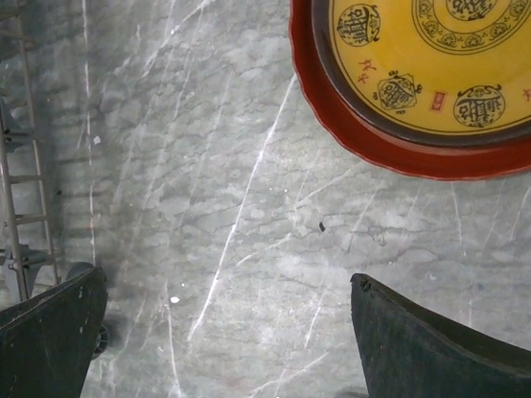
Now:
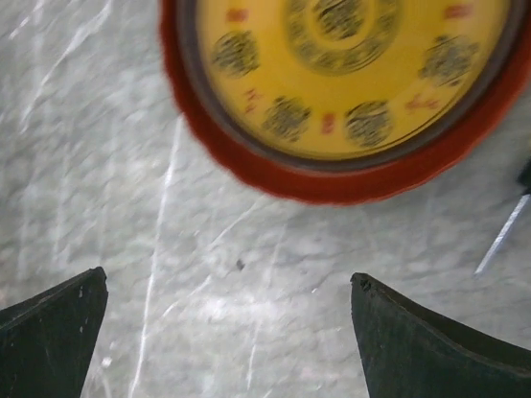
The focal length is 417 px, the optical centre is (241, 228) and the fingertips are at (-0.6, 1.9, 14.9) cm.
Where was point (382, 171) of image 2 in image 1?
[486, 152]
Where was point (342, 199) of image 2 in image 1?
[439, 174]
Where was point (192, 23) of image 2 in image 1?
out of view
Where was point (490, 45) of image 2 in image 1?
out of view
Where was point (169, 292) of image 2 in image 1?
[247, 242]
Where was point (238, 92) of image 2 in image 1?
[354, 61]
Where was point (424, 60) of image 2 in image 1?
out of view
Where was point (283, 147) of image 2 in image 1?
[388, 118]
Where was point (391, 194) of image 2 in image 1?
[490, 175]
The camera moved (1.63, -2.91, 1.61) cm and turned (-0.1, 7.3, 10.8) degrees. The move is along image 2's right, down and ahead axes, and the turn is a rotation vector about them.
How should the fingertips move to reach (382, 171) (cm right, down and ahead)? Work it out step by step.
Same point in image 1: (486, 152)
Lens distortion: small
Without the rotation = (486, 152) rotated by (0.1, -7.3, -10.8) degrees = (402, 119)
Shift in y = 119 − 171 = -52 px
Pixels from centre = 119 − 228 = -109 px
Depth = (focal length × move down − pixels from centre × move ahead) / shift = (417 × (-2.91) − (-109) × 1.61) / (-52) = (-1213.47 − (-175.49)) / (-52) = -1037.98 / (-52) = 20.0 cm
Right of the camera = (x − centre x) × depth / focal length = (382 − 241) × 20.0 / 417 = 6.8 cm
Down from the camera = (y − centre y) × depth / focal length = (171 − 228) × 20.0 / 417 = -2.7 cm
Offset = (right, down, depth) − fingertips = (6.8, -2.7, 20.0) − (-0.6, 1.9, 14.9) = (7.4, -4.6, 5.1) cm
Between the fingers? no
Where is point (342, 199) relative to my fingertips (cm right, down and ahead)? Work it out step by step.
Same point in image 1: (439, 174)
Lens distortion: small
Without the rotation = (439, 174) rotated by (0.1, -7.3, -10.8) degrees = (365, 146)
Shift in y = 146 − 199 = -53 px
Pixels from centre = 146 − 228 = -82 px
Depth = (focal length × move down − pixels from centre × move ahead) / shift = (417 × (-2.91) − (-82) × 1.61) / (-53) = (-1213.47 − (-132.02)) / (-53) = -1081.45 / (-53) = 20.4 cm
Right of the camera = (x − centre x) × depth / focal length = (342 − 241) × 20.4 / 417 = 4.9 cm
Down from the camera = (y − centre y) × depth / focal length = (199 − 228) × 20.4 / 417 = -1.4 cm
Offset = (right, down, depth) − fingertips = (4.9, -1.4, 20.4) − (-0.6, 1.9, 14.9) = (5.5, -3.3, 5.5) cm
Between the fingers? no
